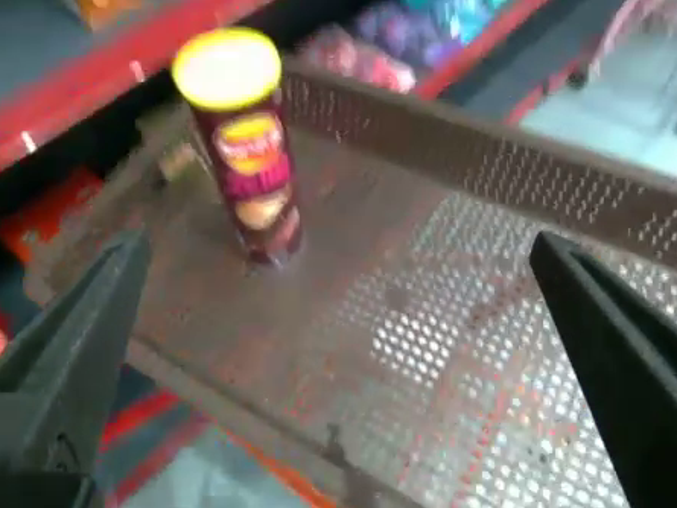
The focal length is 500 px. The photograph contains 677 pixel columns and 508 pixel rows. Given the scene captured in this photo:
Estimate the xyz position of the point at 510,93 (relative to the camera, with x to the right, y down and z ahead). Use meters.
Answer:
(0.397, -0.378, 1.197)

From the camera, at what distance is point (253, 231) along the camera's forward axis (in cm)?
43.0

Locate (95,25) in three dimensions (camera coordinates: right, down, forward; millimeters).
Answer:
(-233, -218, 456)

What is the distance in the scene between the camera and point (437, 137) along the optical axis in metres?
0.469

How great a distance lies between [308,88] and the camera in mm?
498

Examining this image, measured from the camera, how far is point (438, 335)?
434mm

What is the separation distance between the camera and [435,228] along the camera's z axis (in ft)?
1.585

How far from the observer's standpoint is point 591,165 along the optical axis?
419 mm

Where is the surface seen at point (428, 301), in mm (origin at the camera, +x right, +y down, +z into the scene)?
(77, 42, 449)

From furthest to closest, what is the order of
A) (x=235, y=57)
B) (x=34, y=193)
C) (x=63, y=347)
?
(x=34, y=193) → (x=235, y=57) → (x=63, y=347)

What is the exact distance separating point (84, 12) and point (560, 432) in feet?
1.795

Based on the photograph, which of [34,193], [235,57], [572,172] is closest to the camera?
[235,57]

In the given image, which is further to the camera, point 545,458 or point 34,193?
point 34,193

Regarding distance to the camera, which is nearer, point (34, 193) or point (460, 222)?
point (460, 222)

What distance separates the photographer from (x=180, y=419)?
1018mm

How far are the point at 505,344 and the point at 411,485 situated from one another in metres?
0.141

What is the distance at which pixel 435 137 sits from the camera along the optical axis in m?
0.470

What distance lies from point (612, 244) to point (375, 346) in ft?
0.768

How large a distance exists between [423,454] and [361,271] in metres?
0.165

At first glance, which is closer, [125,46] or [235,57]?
[235,57]

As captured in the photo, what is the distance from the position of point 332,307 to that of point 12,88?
346 millimetres

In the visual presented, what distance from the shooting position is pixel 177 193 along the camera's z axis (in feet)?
1.627

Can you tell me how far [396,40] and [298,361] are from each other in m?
0.724
